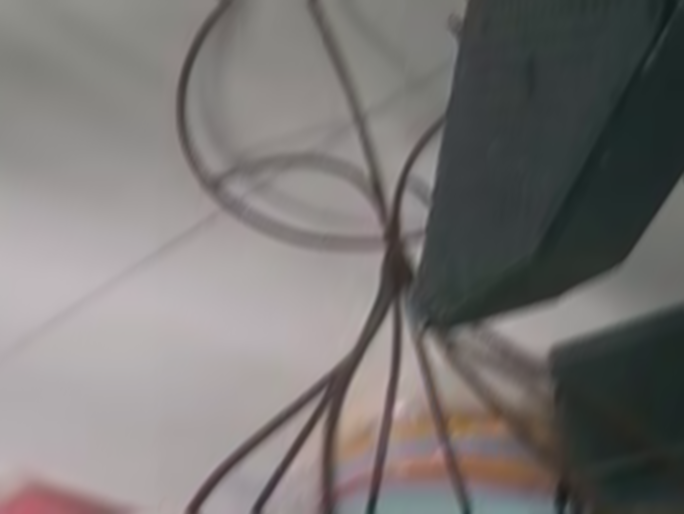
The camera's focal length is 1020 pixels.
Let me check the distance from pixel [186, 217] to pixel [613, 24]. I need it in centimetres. 45.1 cm
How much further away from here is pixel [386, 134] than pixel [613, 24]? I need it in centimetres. 40.2 cm
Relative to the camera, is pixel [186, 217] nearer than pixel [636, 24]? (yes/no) no
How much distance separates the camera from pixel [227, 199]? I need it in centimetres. 49.8 cm
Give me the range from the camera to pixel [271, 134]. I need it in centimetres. 46.5 cm
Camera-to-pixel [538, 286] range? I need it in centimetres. 8.8 cm
